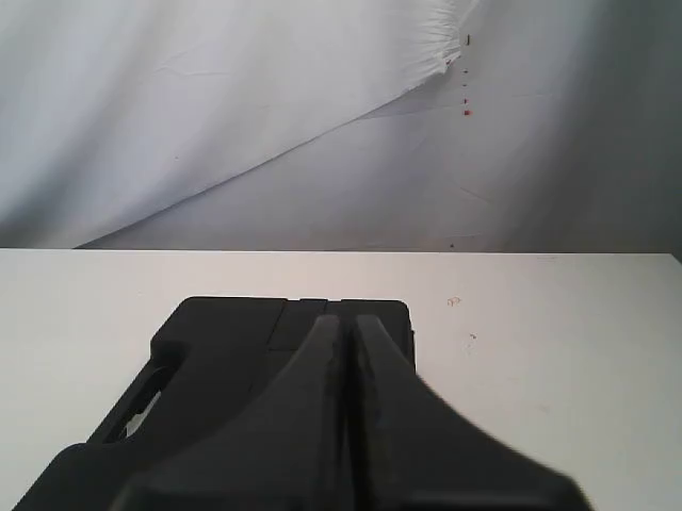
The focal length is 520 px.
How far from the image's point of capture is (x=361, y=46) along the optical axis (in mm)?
820

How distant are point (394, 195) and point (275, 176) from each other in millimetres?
213

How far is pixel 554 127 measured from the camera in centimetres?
86.3

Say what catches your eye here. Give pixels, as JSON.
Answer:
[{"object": "case", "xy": [357, 310]}]

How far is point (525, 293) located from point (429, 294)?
0.348ft

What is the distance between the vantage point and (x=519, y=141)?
0.875 meters

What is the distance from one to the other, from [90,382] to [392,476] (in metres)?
0.490

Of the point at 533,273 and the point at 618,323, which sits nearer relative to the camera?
the point at 618,323

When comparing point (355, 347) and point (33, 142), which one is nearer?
point (355, 347)

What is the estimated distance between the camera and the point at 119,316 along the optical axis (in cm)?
57.5

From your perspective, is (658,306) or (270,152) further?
(270,152)

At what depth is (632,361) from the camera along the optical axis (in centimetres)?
48.0

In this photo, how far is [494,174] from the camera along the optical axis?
89.9 cm

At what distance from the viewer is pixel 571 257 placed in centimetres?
66.7

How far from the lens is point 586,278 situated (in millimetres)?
615

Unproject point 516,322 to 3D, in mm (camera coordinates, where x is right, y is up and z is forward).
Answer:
(180, -90, 538)

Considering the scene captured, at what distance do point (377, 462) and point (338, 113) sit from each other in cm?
83.7

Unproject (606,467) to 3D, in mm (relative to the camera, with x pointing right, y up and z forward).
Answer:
(188, -166, 374)
